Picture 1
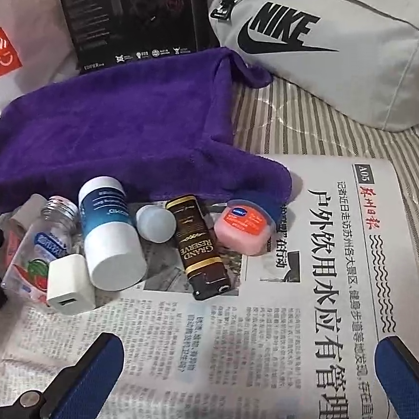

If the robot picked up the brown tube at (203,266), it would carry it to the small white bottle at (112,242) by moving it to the left in the frame.
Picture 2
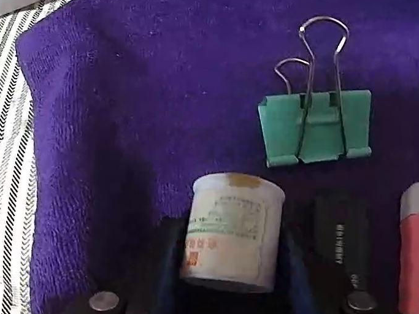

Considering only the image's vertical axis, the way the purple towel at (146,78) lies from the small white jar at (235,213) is up.
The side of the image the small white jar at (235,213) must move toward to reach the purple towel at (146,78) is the left.
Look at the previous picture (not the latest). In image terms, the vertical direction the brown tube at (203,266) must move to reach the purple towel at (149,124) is up.
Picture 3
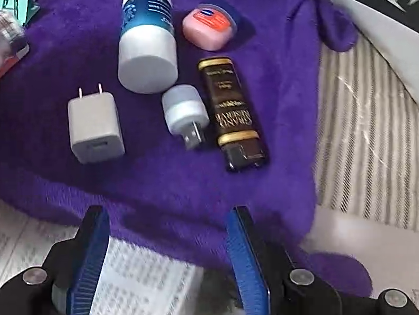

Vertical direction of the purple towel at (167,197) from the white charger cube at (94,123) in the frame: down
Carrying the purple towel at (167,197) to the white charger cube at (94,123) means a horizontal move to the left in the frame.
